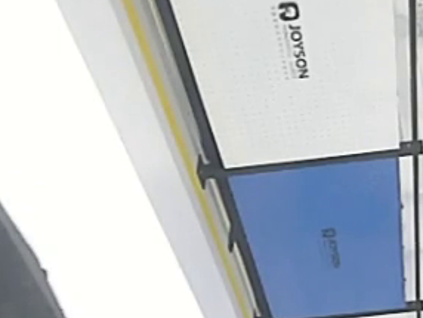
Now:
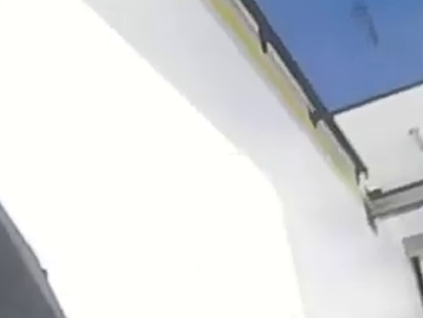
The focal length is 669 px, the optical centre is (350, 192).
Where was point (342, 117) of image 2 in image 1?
out of view
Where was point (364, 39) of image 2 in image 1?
[326, 260]
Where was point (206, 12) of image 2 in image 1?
[189, 203]
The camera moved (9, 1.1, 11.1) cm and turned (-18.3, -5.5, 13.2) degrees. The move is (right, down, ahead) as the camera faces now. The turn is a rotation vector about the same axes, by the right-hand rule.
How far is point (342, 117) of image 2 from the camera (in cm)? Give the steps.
In image 1: out of view, so can't triangulate
Estimated depth ~ 369.6 cm
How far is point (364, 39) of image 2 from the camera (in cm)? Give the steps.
In image 1: (326, 260)
Lens distortion: small
With the camera's turn undone = (326, 260) rotated by (18.3, 5.5, -13.2) degrees = (382, 42)
Shift in x = 382 - 364 = 18 px
Pixels from centre = 382 - 350 = 32 px
Depth = (focal length * move right - pixels from centre * move ahead) / shift = (669 * 9 - 32 * 11.1) / 18 = (6021 - 355.2) / 18 = 5665.8 / 18 = 314.8 cm
